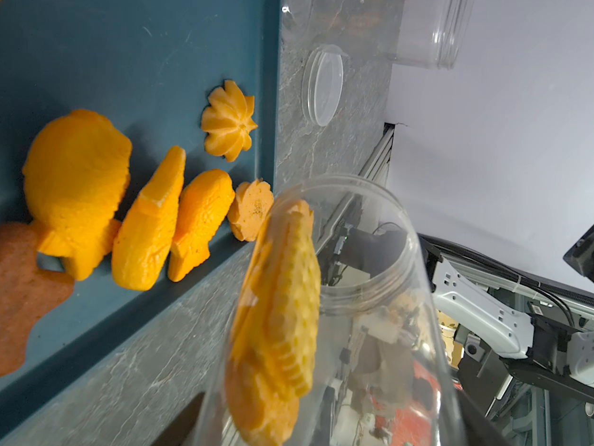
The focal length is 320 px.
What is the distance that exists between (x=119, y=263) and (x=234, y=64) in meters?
0.119

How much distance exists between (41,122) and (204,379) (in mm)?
210

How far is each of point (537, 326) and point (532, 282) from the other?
0.969 feet

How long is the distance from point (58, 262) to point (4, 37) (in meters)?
0.071

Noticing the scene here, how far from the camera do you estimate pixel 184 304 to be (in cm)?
21.5

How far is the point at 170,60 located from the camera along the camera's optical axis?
0.152m

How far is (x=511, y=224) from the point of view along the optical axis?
0.674 metres

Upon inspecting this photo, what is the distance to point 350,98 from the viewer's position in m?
0.385

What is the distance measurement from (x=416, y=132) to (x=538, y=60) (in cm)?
23.0

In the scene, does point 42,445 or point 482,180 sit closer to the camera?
point 42,445

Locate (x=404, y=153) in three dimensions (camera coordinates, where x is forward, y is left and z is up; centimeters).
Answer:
(70.3, -24.4, 14.6)

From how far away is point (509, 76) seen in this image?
0.524 meters

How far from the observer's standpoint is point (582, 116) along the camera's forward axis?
504mm

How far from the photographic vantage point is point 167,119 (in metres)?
0.159

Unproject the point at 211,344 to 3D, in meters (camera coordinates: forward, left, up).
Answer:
(0.257, 0.066, -0.090)

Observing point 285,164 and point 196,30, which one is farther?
point 285,164

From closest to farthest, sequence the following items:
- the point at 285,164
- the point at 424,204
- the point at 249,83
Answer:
the point at 249,83
the point at 285,164
the point at 424,204

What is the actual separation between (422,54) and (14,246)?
20.7 centimetres

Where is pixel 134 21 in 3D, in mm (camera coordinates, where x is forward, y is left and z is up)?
(133, 63, 74)

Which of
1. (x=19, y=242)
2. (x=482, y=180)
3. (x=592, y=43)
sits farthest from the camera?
(x=482, y=180)

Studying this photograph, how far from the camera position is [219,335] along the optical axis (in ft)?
0.868

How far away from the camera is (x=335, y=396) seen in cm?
7.0

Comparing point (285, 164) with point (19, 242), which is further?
point (285, 164)
